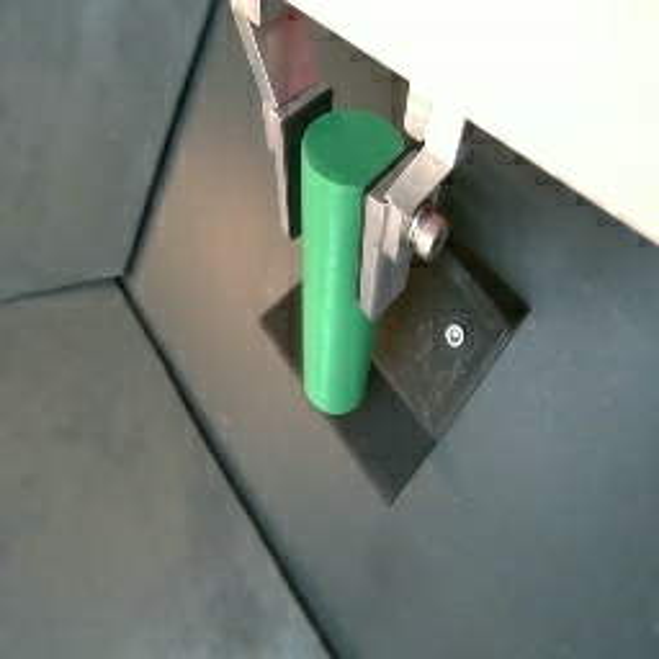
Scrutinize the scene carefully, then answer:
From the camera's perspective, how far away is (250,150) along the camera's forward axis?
30.6 centimetres

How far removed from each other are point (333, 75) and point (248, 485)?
24.4 centimetres

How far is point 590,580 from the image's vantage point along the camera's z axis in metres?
0.21

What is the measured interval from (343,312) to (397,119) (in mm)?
135

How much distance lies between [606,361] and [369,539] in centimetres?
16.5

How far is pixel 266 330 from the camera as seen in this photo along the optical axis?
0.26 m

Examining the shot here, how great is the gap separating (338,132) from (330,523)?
0.740 feet

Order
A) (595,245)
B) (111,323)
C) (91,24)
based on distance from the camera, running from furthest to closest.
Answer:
(111,323), (91,24), (595,245)

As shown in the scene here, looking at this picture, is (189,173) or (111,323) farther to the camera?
(111,323)

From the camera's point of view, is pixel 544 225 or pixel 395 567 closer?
pixel 544 225

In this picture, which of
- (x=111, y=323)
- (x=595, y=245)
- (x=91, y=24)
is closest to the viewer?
(x=595, y=245)

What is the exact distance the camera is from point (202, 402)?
1.173 ft

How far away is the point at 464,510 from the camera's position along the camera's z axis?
0.783ft

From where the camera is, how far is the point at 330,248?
0.13 metres

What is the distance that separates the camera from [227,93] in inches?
12.39

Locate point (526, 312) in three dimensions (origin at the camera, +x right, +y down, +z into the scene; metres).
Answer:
(0.106, -0.006, 0.208)

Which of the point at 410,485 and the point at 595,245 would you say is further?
the point at 410,485

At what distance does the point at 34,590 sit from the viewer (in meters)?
0.30

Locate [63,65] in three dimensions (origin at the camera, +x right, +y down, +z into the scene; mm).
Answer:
(-208, -159, 320)

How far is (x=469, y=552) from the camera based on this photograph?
0.784 feet

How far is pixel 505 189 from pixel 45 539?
0.38 meters

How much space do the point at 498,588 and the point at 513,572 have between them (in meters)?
0.01

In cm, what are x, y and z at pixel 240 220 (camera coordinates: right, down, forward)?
(-6.4, -6.5, 31.7)
